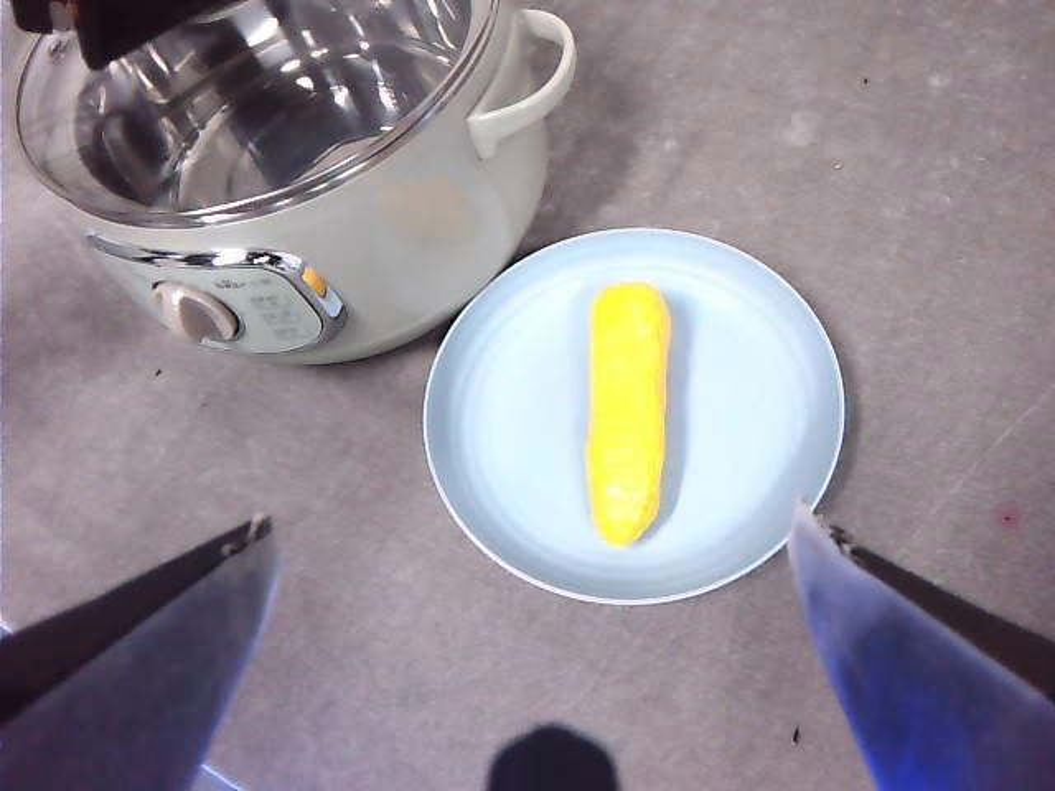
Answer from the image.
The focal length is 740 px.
Q: How wide is the yellow corn where the fingers would close on it? Answer in a sentence.
A: That'd be about 1.3 inches.
Q: How long is the yellow corn in actual size? Answer in a sentence.
A: My estimate is 5.0 inches.
Q: How far into the scene is the light-blue plate, counting from the camera? Answer in a sentence.
A: The light-blue plate sits about 14.6 inches away.
